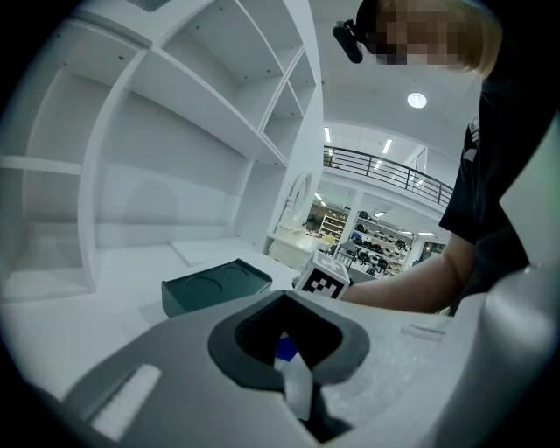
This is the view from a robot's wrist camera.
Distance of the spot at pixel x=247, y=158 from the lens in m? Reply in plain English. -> The camera depth at the spot at pixel x=247, y=158 is 0.738 m.
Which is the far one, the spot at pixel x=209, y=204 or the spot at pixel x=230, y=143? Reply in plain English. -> Of the spot at pixel x=209, y=204 and the spot at pixel x=230, y=143, the one with the larger depth is the spot at pixel x=209, y=204.
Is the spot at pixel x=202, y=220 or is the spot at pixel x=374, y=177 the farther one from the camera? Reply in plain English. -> Of the spot at pixel x=202, y=220 and the spot at pixel x=374, y=177, the camera is farther from the spot at pixel x=374, y=177.
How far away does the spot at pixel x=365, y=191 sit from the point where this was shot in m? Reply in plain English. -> From where the picture was taken, the spot at pixel x=365, y=191 is about 3.396 m away.
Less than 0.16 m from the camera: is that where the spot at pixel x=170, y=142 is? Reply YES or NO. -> NO.
